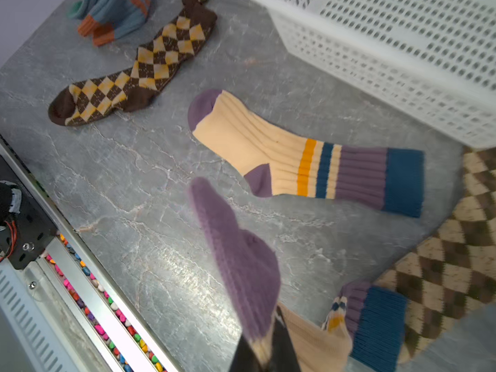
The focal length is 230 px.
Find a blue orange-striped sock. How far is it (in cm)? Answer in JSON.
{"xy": [112, 8], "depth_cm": 36.6}
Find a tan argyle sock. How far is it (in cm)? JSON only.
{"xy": [471, 246], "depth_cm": 24.3}
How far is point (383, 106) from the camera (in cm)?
30.2
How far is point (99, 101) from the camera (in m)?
0.373
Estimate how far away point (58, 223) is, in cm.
33.7
